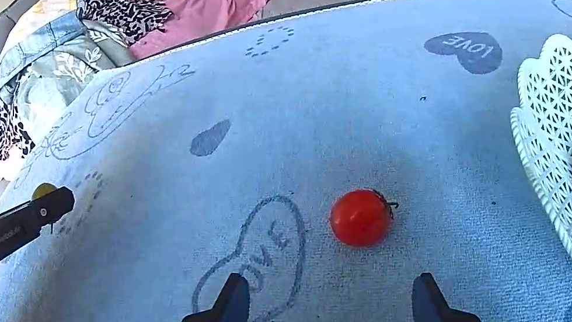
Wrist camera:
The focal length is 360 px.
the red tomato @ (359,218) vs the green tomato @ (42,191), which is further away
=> That's the green tomato.
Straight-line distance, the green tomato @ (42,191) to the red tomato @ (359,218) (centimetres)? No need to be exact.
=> Roughly 23 centimetres.
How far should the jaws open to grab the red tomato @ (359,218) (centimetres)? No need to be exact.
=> Best guess: 3 centimetres.
